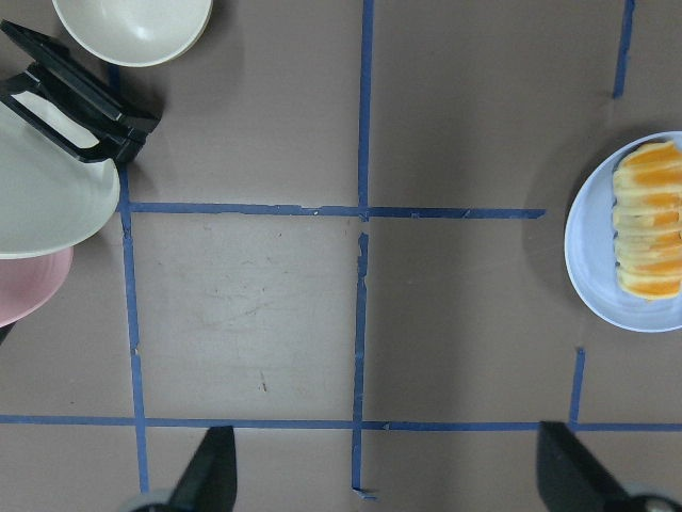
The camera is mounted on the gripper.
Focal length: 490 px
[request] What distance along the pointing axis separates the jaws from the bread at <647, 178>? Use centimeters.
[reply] 31.0 centimeters or so.
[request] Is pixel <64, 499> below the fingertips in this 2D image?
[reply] Yes.
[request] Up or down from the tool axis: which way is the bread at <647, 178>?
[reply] Move up.
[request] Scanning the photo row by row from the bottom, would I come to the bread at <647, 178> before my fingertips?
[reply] No.
